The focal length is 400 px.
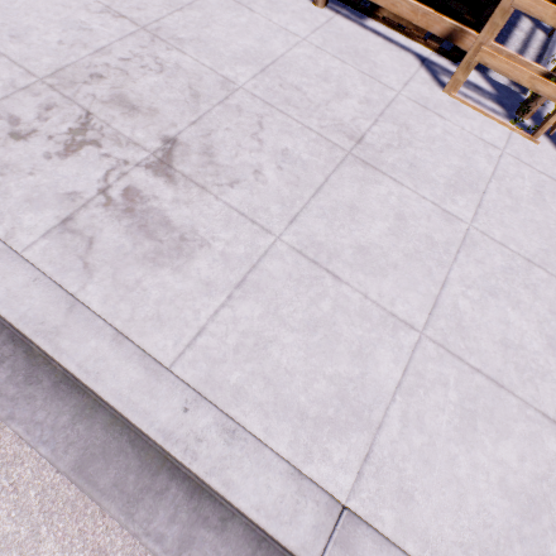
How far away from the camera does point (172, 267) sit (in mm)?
2779

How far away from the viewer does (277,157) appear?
3481 mm

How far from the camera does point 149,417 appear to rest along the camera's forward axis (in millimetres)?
2303

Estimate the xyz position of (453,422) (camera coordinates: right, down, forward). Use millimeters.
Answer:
(1118, 914, 2711)

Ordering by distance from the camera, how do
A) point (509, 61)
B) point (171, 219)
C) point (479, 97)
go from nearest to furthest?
1. point (171, 219)
2. point (509, 61)
3. point (479, 97)

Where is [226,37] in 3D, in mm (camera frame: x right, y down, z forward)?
(-554, -2607, 4160)

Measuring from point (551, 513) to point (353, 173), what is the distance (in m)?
2.72

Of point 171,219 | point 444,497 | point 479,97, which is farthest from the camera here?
point 479,97

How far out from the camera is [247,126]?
3581 mm

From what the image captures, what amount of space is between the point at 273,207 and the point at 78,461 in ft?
6.96

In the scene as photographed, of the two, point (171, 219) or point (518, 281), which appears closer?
point (171, 219)

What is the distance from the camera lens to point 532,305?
331cm

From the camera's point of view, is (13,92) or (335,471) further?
(13,92)

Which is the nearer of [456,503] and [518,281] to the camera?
[456,503]

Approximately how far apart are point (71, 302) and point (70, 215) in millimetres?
690

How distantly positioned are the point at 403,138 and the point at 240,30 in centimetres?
216

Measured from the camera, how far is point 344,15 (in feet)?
16.0

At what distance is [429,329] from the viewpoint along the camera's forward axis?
3.00 metres

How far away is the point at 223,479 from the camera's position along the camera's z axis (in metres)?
2.25

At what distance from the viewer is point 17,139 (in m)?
2.98

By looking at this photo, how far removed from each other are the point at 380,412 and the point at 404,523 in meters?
0.58

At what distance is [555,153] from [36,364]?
206 inches

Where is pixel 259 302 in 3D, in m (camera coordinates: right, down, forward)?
(-0.13, 0.16, 2.80)
